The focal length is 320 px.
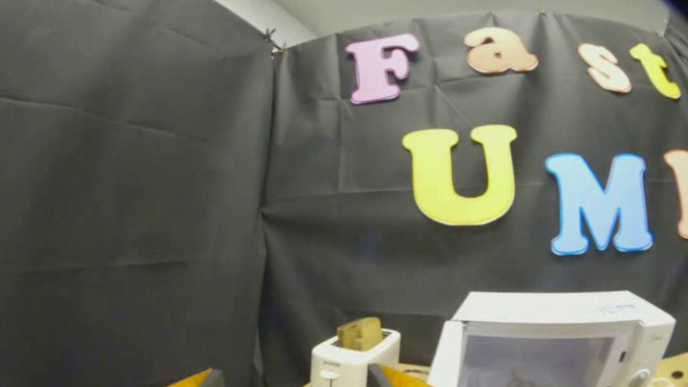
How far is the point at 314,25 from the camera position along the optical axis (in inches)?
103.59

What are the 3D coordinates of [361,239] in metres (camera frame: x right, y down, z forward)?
(0.052, 0.152, 0.911)

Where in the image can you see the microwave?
(551, 358)

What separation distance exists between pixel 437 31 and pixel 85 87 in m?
1.229

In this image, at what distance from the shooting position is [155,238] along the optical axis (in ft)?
2.183

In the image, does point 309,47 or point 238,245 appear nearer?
point 238,245

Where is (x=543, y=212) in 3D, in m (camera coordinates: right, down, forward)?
(0.554, 0.036, 0.740)

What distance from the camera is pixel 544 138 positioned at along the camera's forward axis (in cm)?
78.2

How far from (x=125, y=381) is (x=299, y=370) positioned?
0.585m

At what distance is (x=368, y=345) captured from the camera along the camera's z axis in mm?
567

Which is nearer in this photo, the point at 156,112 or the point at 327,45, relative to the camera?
the point at 156,112

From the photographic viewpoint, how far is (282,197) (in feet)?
3.375

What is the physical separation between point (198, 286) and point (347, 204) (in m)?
0.517

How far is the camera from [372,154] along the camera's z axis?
99.1cm

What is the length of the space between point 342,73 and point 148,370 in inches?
51.32

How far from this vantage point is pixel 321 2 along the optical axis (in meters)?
2.306

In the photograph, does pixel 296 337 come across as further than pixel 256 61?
No

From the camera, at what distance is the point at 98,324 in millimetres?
473

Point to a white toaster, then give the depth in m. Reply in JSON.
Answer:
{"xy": [349, 374], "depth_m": 0.478}
